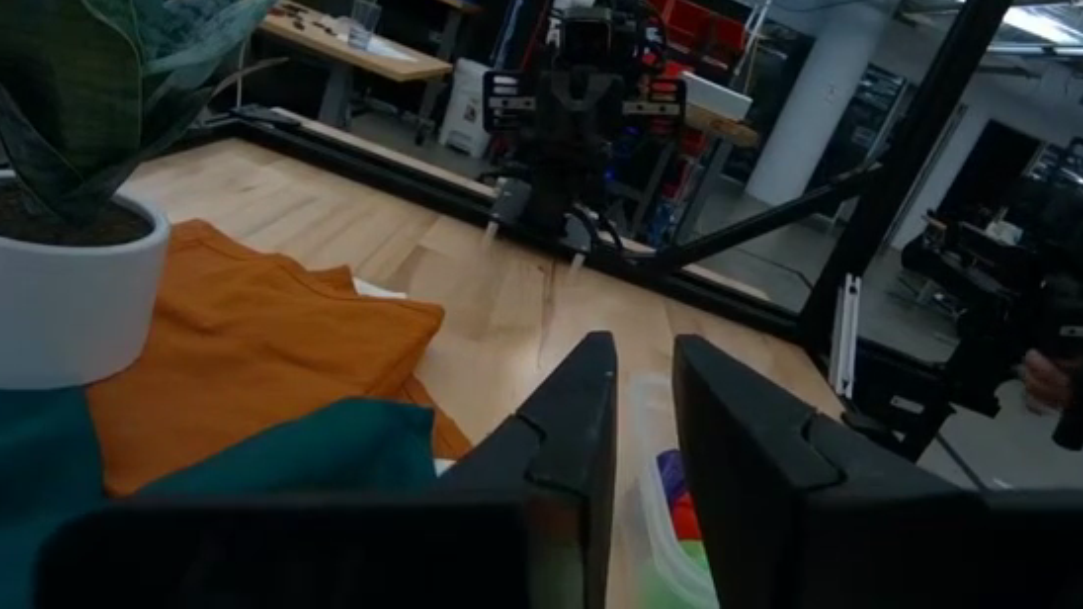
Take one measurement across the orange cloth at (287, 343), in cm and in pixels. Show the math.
True span ≈ 17.6 cm
Endpoints: (139, 360), (438, 327)
Apparent span = √((438 - 139)² + (360 - 327)²) = 301 px
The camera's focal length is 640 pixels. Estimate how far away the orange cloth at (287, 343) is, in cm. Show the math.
Depth = focal length · true span / apparent span = 640 · 17.6 / 301 = 37.4 cm
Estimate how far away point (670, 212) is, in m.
3.51
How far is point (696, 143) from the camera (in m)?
3.42
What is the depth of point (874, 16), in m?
5.30
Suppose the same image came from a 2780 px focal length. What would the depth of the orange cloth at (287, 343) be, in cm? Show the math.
Depth = focal length · true span / apparent span = 2780 · 17.6 / 301 = 162.6 cm
